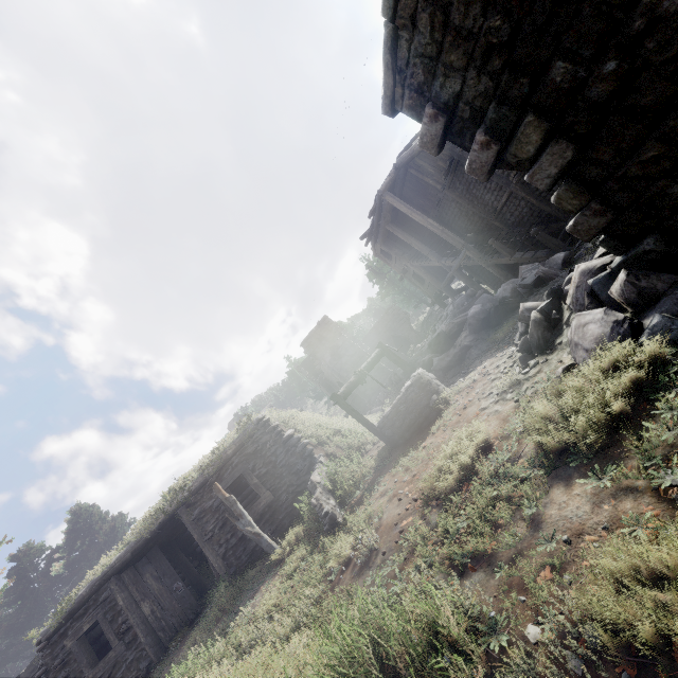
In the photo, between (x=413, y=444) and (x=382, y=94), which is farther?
(x=413, y=444)

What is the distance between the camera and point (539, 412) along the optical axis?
4.00 meters

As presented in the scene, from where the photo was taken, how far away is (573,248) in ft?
42.1

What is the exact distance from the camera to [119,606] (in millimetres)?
9320

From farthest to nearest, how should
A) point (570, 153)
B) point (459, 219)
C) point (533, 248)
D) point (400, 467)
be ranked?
point (459, 219), point (533, 248), point (400, 467), point (570, 153)

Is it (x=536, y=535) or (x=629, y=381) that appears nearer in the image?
(x=536, y=535)

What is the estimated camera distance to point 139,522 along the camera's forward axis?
35.1 feet

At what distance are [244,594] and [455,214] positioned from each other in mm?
18938

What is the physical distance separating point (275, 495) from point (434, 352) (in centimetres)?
680

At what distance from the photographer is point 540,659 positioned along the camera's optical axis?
2.00 metres

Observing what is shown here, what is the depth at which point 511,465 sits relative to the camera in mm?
3949

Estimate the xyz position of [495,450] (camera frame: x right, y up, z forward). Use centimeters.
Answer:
(205, -147, 445)

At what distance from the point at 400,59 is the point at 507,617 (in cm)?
619

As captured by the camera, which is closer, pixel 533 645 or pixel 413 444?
pixel 533 645

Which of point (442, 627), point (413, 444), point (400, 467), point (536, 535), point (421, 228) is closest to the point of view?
point (442, 627)

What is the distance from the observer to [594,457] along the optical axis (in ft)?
10.3

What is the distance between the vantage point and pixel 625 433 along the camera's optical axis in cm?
289

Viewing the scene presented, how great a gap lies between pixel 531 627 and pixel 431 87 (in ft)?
19.1

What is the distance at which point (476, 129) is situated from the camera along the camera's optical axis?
15.2ft

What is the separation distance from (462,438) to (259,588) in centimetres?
561

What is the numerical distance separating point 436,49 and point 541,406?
4528 mm

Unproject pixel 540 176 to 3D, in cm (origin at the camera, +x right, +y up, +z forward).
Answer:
(263, 212, 442)

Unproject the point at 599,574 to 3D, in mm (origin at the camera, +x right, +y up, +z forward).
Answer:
(1621, -1469, 2113)
